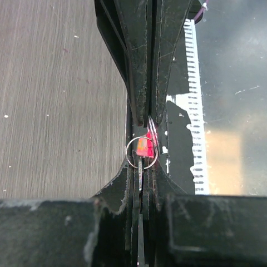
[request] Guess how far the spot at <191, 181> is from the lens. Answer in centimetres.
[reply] 35.4 centimetres.
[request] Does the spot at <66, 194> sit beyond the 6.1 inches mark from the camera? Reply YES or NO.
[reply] YES.
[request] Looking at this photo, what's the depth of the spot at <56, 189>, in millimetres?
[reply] 332 millimetres.
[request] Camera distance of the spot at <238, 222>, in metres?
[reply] 0.031 metres.
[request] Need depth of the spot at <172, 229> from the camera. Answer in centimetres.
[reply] 3.5 centimetres.
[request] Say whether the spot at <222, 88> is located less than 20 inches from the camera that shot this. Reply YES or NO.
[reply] YES.
